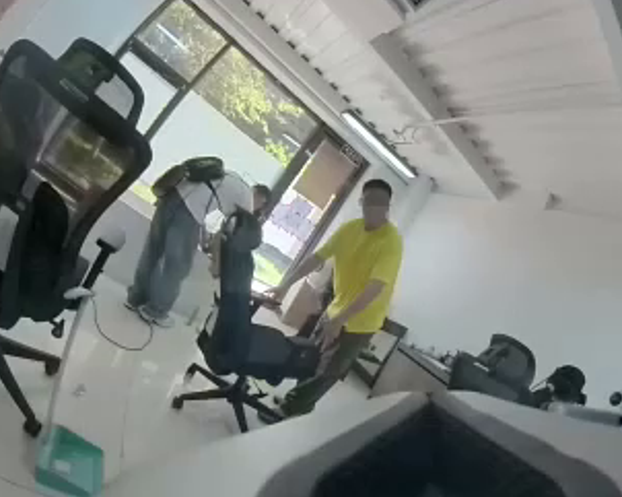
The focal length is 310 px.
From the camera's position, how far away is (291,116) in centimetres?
594.8

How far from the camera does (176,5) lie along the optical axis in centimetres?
472.8

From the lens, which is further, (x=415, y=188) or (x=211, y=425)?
(x=415, y=188)

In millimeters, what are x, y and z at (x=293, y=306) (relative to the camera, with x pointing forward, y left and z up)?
(6153, 350, -1088)

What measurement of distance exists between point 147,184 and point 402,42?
4641 millimetres

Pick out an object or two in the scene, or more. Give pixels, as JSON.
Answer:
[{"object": "dustpan", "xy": [68, 465]}]

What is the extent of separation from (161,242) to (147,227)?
0.66 meters

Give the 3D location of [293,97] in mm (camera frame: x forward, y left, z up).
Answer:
(5850, 463, 2848)

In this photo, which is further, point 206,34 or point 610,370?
point 206,34

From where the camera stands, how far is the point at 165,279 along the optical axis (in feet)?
10.68

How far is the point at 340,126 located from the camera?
19.868ft

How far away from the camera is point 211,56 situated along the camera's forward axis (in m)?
5.19

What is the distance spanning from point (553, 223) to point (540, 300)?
4.052 feet

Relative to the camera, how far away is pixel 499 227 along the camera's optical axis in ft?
14.44

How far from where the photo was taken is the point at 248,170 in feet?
19.64

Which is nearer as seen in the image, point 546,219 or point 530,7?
point 530,7

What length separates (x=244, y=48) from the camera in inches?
208.31

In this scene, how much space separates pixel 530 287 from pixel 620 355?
1537mm
